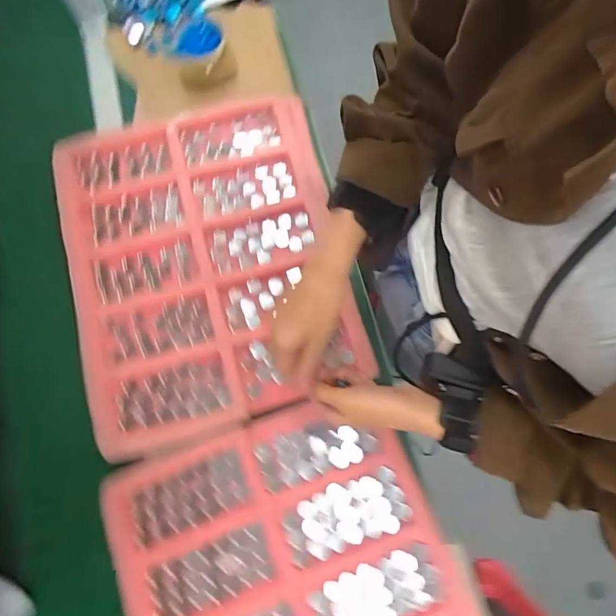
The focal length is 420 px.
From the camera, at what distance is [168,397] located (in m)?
0.52

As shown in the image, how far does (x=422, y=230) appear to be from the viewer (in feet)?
1.29

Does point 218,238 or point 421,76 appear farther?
point 218,238

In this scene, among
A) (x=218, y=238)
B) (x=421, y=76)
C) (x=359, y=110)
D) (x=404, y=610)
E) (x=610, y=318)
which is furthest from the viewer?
(x=218, y=238)

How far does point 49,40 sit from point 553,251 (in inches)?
42.28

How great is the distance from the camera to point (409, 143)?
0.33m

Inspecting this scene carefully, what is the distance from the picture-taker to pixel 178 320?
1.780ft

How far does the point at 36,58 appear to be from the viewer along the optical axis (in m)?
0.91

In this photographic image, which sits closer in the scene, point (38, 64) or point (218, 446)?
point (218, 446)

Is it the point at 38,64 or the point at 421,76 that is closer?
the point at 421,76

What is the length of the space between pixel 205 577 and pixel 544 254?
18.19 inches

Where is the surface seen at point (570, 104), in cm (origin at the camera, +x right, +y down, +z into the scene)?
(11.0, -8.5, 17.7)

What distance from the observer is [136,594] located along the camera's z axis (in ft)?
1.49

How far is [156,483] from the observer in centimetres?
49.0

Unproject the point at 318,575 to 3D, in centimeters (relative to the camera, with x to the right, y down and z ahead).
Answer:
(1.1, 28.8, 45.5)

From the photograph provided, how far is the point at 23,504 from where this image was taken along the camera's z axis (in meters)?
0.55

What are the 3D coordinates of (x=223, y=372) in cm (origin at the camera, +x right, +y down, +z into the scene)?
(-10.4, 8.0, 52.0)

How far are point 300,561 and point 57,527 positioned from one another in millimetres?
335

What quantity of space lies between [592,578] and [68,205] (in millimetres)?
1363

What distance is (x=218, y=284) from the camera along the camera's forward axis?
54.2cm

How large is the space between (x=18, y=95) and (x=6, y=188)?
262 mm

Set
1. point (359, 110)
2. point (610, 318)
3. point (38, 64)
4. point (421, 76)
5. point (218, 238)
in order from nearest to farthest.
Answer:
1. point (610, 318)
2. point (421, 76)
3. point (359, 110)
4. point (218, 238)
5. point (38, 64)

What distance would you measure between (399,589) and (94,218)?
0.58 m
